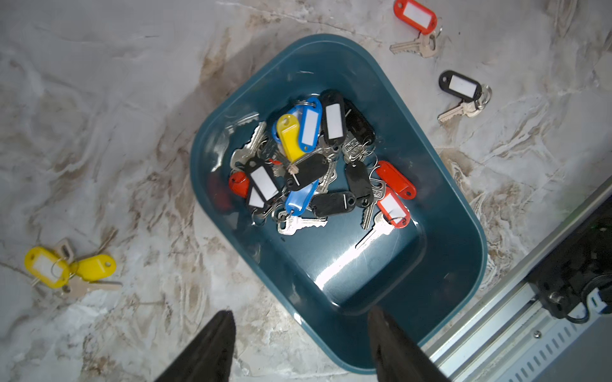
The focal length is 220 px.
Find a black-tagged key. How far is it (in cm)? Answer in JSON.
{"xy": [332, 203], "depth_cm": 22.3}
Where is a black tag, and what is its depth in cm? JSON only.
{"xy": [313, 167], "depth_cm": 21.5}
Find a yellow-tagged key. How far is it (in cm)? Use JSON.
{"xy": [287, 125], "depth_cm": 20.0}
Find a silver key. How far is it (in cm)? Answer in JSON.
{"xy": [383, 228], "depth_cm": 23.8}
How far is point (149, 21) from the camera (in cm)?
19.9
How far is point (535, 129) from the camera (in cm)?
25.5
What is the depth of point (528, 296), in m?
0.274
